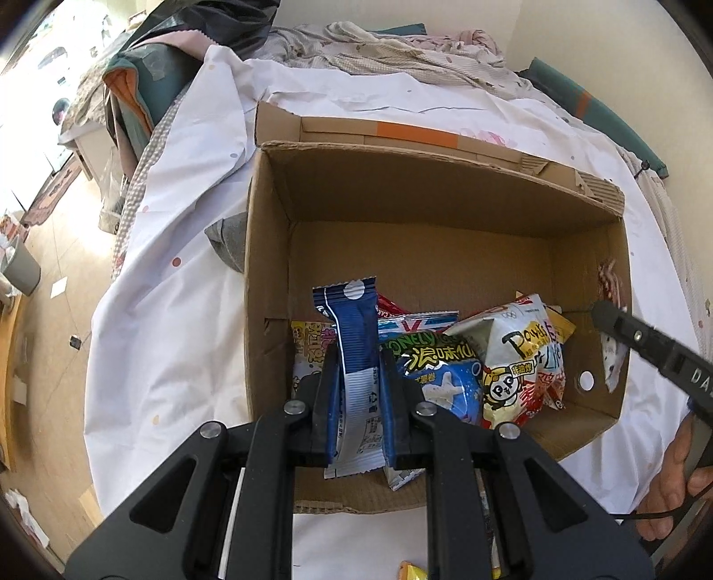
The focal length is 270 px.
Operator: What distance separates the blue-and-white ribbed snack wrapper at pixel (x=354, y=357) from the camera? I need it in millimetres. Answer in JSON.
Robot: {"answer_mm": 106}
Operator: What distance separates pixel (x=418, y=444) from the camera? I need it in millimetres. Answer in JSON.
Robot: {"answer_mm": 66}
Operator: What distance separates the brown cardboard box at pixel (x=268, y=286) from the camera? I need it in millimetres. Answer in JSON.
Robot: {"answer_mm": 145}
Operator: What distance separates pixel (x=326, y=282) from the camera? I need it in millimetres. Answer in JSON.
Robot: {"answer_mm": 213}
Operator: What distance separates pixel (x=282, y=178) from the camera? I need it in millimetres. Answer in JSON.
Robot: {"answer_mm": 147}
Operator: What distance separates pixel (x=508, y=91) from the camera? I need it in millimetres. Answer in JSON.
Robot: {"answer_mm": 620}
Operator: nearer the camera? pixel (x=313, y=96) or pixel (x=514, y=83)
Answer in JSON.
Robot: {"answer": "pixel (x=313, y=96)"}
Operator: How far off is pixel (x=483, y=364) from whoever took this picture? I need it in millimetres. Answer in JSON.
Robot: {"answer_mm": 156}
